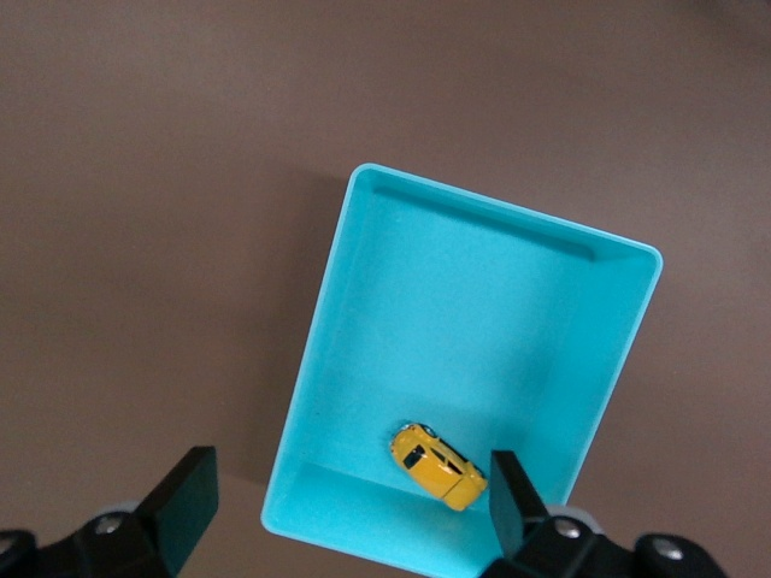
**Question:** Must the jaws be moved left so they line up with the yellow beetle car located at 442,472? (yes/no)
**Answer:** no

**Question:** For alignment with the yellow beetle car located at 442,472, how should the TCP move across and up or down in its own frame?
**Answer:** right by 7 centimeters, down by 15 centimeters

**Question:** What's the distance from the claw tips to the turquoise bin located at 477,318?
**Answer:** 31 centimeters

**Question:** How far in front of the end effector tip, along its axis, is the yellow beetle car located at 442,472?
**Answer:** 27 centimeters

